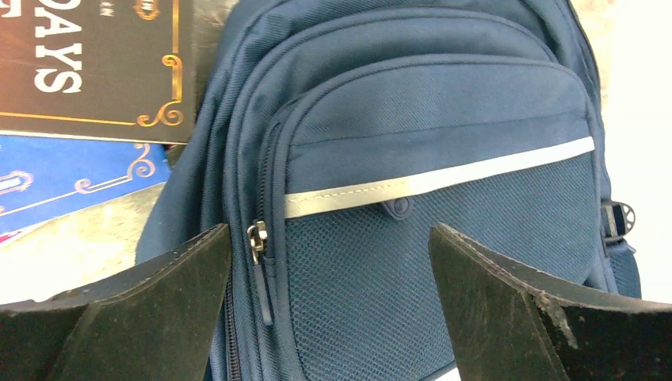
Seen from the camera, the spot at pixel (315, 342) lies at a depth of 0.144 m.
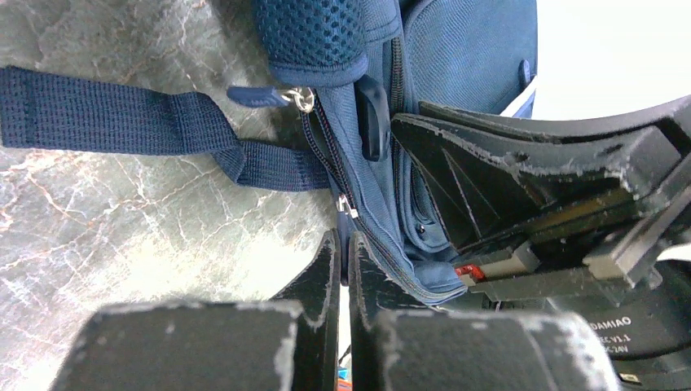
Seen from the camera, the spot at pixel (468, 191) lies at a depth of 0.163 m.
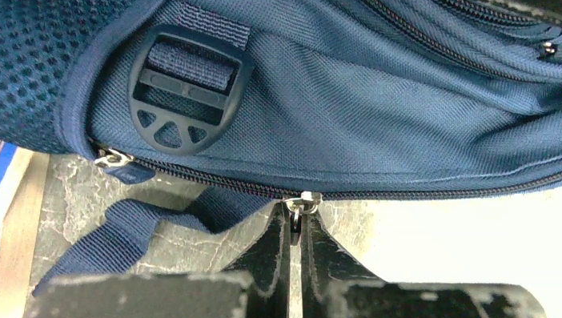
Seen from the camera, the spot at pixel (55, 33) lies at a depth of 0.103 m.
